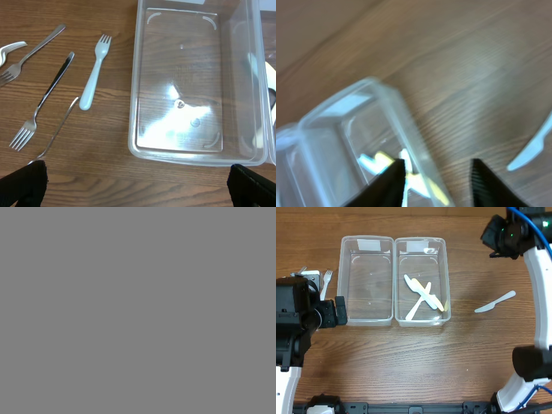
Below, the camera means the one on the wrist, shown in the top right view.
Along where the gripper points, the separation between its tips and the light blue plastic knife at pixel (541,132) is 210 mm.
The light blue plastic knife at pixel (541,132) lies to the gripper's right.
